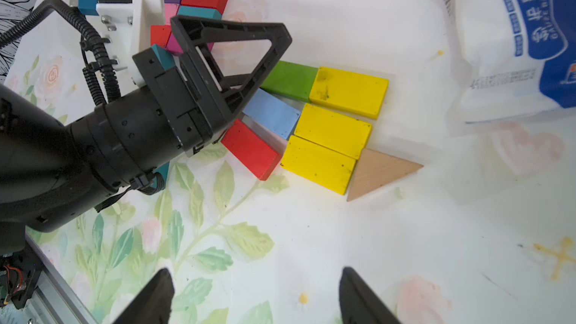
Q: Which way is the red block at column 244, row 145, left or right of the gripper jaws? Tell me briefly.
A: Going by the photo, left.
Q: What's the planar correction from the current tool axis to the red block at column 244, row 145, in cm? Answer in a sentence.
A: Move 1.2 centimetres left and 3.6 centimetres down.
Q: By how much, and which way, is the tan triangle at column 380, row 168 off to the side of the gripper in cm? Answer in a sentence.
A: That's 9.4 centimetres right.
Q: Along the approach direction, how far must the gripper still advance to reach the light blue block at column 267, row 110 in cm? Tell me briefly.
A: 17.3 centimetres in the pointing direction.
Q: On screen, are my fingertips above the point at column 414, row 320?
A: Yes.
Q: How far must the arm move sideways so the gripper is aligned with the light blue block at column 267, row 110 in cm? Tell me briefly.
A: Probably 1.1 centimetres right.
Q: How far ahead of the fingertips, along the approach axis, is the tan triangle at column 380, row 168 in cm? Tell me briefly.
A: 9.9 centimetres ahead.
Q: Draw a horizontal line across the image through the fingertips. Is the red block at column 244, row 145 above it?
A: Yes.
